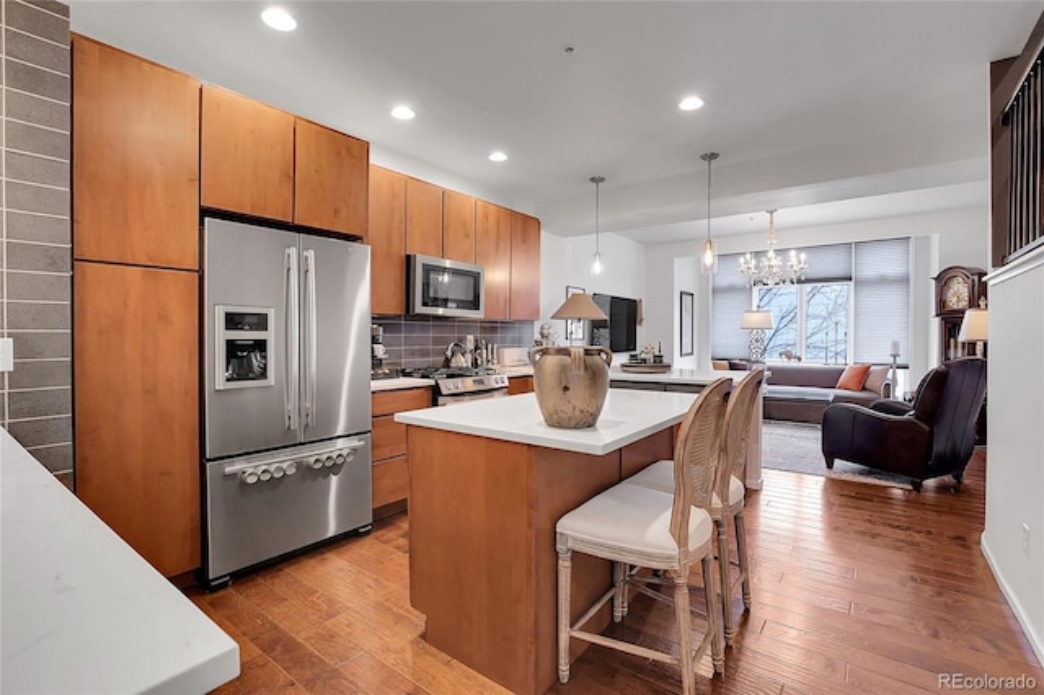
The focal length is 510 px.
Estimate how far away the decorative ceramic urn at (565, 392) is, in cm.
171.4
